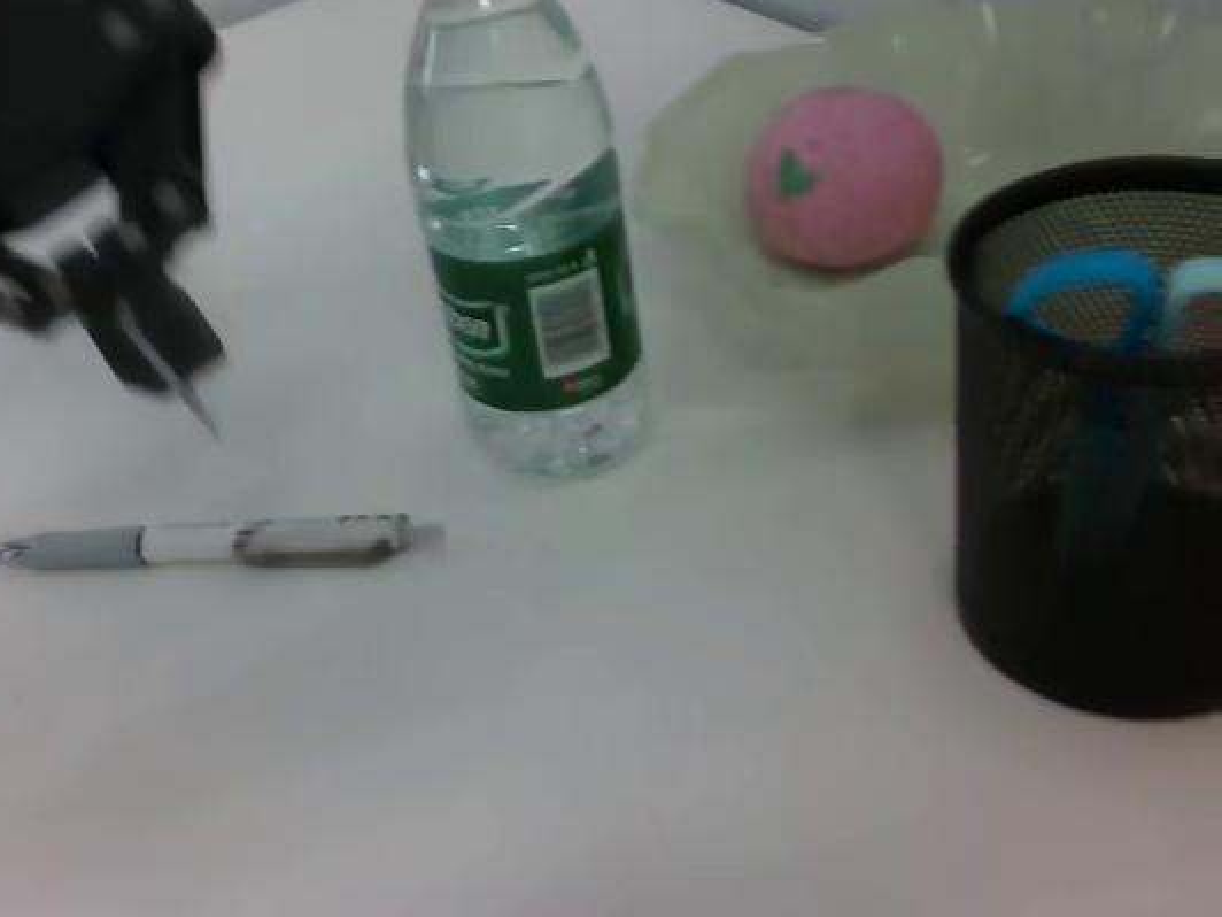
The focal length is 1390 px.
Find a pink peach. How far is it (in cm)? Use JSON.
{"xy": [844, 178], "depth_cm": 47.3}
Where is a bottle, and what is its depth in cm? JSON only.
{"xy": [520, 196], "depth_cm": 37.8}
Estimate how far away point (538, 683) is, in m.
0.368
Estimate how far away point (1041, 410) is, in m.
0.290
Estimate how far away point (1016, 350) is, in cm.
28.7
